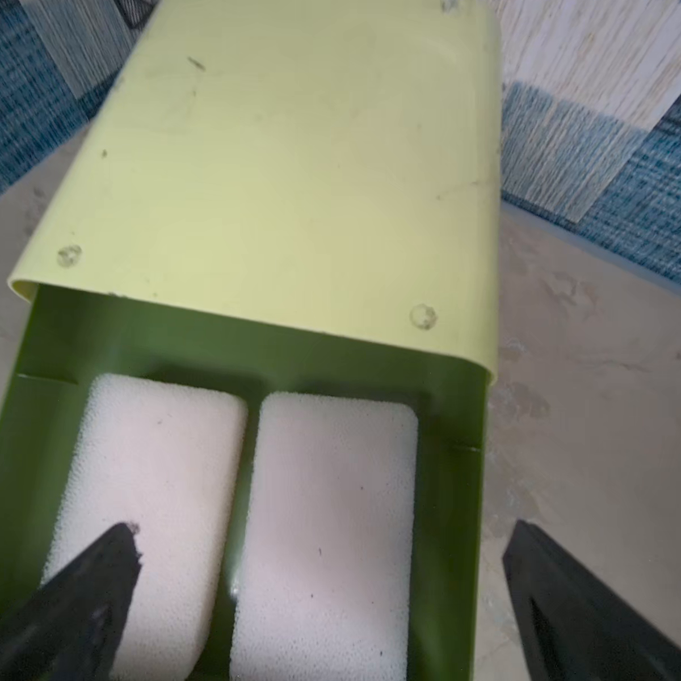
Distance from the fingertips to the sponge at (162,433): 4.4 inches.
